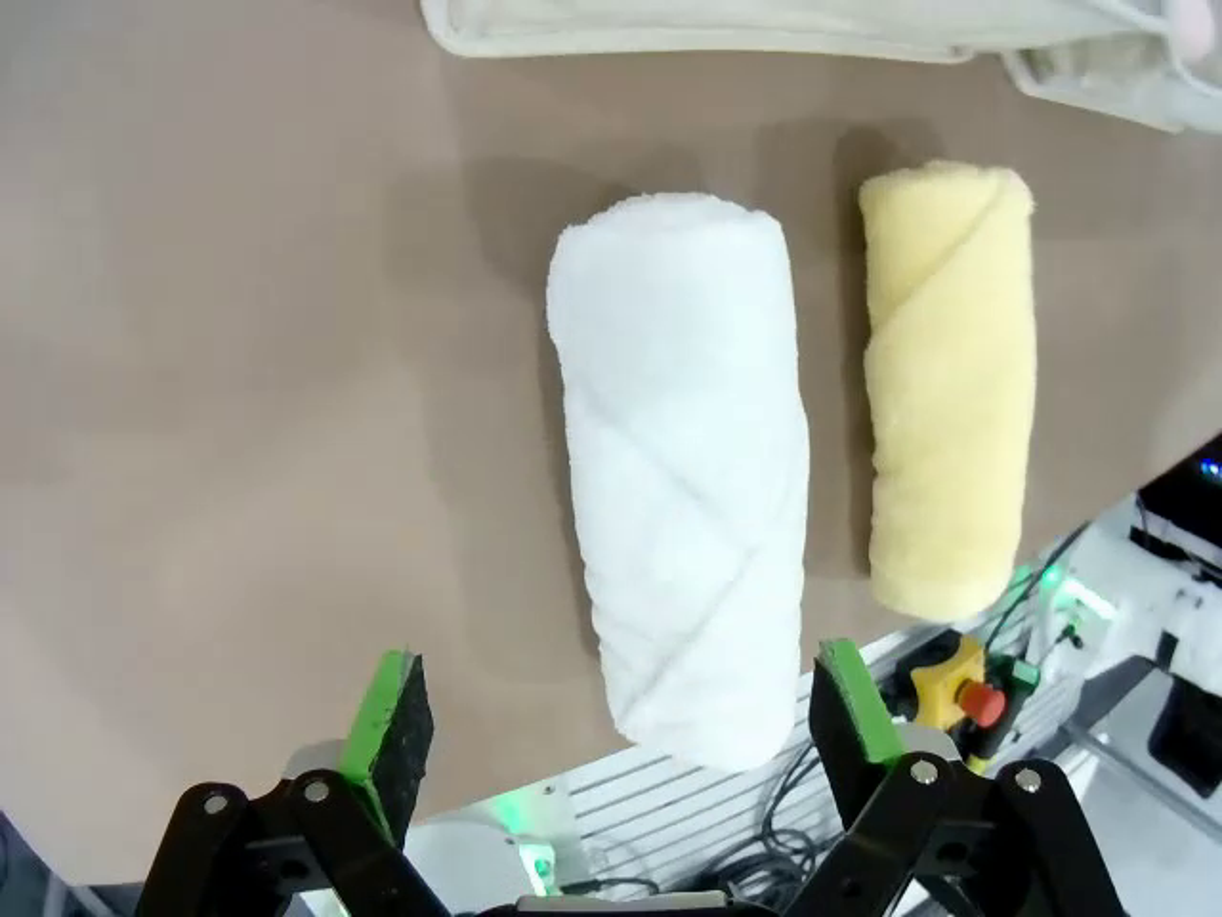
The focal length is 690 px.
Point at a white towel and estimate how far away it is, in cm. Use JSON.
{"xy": [688, 480], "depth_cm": 21.6}
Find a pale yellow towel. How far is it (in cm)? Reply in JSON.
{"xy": [949, 381], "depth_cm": 27.1}
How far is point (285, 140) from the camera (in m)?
0.202
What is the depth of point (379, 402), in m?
0.243
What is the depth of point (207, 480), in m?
0.225
